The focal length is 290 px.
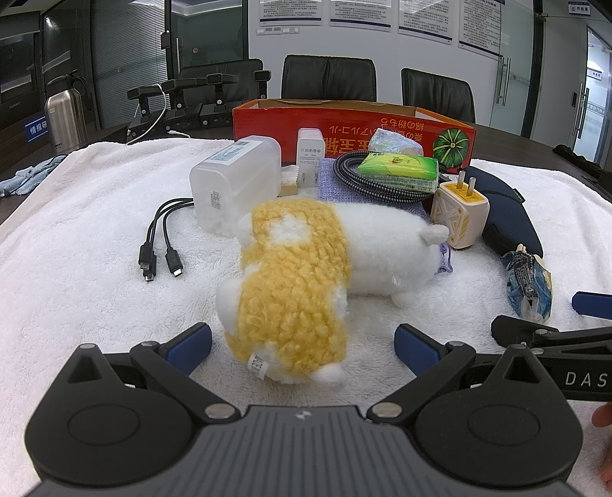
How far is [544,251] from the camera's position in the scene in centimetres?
21.9

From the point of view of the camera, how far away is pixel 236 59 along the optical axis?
2351mm

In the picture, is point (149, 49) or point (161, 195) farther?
point (149, 49)

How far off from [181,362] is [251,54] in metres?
3.051

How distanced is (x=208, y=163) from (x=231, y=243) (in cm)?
6.5

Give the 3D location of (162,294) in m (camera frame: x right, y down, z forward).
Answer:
(-0.096, 0.025, 0.174)

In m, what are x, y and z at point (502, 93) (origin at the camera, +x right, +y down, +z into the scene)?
(2.186, -1.820, 2.200)

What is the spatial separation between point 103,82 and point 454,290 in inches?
156.29

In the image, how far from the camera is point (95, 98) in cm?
242.6

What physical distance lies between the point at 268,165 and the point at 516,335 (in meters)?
0.229

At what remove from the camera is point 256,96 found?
1286 millimetres

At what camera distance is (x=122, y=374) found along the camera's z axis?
80mm

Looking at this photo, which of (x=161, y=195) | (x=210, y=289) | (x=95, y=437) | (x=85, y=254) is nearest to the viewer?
(x=95, y=437)

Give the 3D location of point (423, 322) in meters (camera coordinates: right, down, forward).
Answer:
(0.072, 0.040, 0.160)

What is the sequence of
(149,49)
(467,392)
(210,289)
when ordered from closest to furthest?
(467,392), (210,289), (149,49)

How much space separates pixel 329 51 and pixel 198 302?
2.936 m

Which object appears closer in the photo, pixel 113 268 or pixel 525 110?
pixel 113 268

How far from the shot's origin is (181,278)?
187 millimetres

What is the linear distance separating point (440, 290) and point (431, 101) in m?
1.635

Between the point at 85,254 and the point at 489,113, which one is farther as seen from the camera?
the point at 489,113

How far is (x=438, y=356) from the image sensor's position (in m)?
0.096

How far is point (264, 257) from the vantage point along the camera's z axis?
128 mm

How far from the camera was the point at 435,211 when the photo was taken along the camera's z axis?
0.221m
